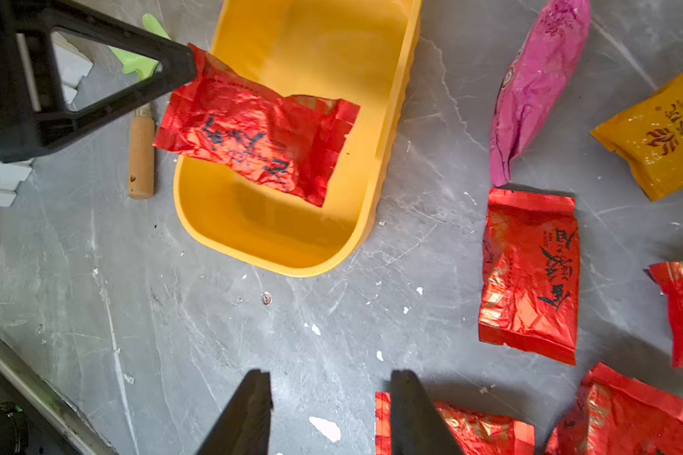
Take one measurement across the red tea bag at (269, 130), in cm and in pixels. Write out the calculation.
True size ≈ 9.2 cm
Opposite edges: (171, 95), (339, 156)
Apparent size = √((339 − 171)² + (156 − 95)²) = 179 px
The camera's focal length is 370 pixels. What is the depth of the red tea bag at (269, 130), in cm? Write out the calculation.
Distance = focal length × true size ÷ apparent size = 370 × 9.2 ÷ 179 = 19.0 cm
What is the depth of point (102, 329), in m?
0.38
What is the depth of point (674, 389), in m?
0.23
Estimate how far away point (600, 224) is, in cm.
25.4
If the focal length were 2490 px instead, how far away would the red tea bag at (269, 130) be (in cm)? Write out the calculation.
Distance = focal length × true size ÷ apparent size = 2490 × 9.2 ÷ 179 = 128.0 cm
